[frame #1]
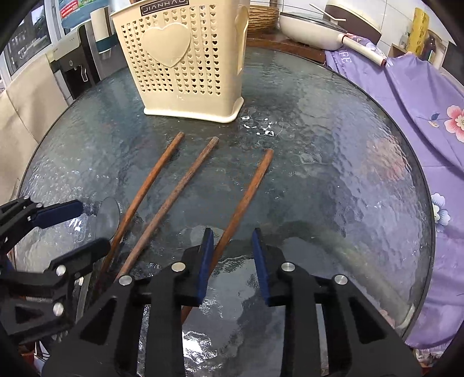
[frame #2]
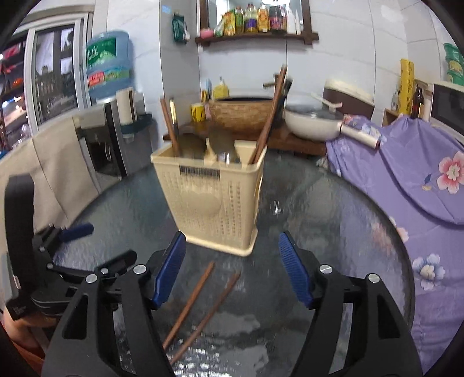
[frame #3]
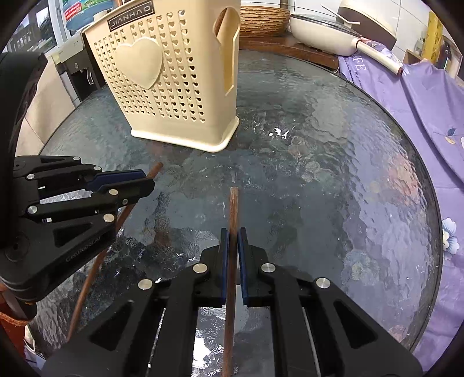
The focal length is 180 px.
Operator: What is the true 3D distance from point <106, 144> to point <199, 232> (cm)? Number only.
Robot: 19.1
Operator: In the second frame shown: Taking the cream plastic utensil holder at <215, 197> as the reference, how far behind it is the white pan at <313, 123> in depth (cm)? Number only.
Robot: 40.9
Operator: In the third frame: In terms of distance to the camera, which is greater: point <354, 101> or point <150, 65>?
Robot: point <354, 101>
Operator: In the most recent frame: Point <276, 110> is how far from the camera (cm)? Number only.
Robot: 21.9
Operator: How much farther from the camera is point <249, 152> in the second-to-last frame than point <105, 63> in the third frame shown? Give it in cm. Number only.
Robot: 13.3
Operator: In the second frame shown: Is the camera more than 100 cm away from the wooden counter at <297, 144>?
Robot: no
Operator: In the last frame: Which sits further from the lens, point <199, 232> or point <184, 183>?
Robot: point <184, 183>
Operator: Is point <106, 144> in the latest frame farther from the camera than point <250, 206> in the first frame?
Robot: yes
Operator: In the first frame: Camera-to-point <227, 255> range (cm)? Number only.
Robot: 12.5
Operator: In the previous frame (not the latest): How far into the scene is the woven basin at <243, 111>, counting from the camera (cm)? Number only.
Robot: 71.7
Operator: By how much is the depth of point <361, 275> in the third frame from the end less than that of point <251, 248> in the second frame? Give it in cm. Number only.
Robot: 16.5
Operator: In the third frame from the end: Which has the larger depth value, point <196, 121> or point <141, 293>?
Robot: point <196, 121>
